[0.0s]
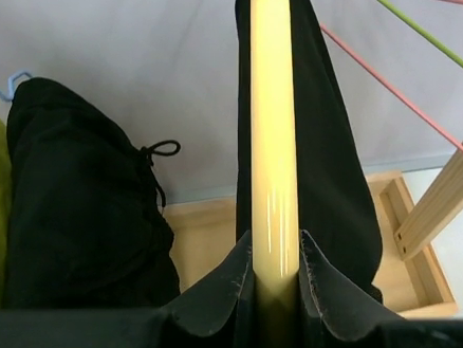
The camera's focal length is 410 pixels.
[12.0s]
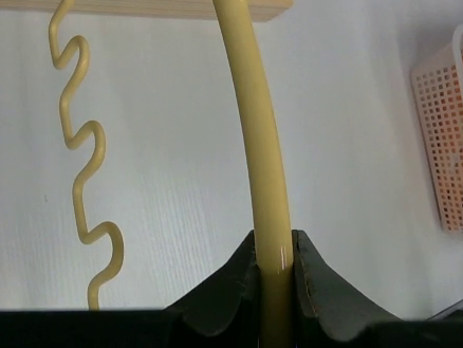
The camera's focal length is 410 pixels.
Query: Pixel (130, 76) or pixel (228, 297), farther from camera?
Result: Pixel (130, 76).
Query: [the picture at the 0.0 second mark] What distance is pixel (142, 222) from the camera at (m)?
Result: 0.381 meters.
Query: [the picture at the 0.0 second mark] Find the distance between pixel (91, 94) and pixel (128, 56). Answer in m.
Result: 0.078 meters.
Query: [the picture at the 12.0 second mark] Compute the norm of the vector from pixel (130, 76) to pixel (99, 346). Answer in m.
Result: 0.397 meters.
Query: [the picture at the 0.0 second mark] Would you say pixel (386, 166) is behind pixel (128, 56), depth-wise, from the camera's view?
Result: Yes.
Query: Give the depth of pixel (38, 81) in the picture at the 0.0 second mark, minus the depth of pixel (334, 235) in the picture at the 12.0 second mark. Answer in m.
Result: -0.124 meters.
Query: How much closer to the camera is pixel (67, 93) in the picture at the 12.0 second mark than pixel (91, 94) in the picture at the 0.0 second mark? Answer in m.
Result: 0.162 meters.
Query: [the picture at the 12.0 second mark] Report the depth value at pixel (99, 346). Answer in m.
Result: 0.033 meters.
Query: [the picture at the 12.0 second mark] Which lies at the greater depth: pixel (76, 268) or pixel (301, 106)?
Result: Pixel (301, 106).
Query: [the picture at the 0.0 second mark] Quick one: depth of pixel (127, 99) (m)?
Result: 0.546 meters.
